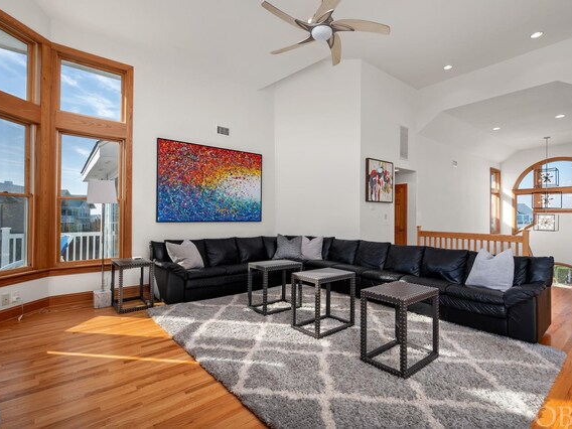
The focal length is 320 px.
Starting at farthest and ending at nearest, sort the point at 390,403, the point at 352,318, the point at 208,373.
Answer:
the point at 352,318 > the point at 208,373 > the point at 390,403

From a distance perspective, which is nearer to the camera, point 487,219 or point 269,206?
point 269,206

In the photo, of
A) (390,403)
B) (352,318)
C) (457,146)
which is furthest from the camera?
(457,146)

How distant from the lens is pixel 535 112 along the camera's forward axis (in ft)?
21.7

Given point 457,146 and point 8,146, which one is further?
point 457,146

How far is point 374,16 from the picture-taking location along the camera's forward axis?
4.29 metres

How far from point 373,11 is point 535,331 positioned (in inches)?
163

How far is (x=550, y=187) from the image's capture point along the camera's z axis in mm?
9498

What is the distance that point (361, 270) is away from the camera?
442cm

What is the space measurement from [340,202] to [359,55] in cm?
255

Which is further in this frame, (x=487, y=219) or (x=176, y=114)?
(x=487, y=219)

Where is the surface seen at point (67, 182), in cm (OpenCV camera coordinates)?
(-291, -42, 433)

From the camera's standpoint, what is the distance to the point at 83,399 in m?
2.09

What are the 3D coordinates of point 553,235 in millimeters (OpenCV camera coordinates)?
(8334, 643, 9556)

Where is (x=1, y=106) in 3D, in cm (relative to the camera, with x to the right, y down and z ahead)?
(-307, -117, 353)

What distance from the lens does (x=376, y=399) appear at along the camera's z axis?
199 cm

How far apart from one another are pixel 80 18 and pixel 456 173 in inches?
327

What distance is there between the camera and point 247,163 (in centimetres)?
601

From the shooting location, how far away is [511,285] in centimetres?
319

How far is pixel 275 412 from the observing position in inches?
74.2

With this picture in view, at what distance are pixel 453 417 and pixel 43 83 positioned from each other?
5327mm

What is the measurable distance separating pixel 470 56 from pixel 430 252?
3.76m

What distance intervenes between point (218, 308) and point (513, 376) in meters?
2.99
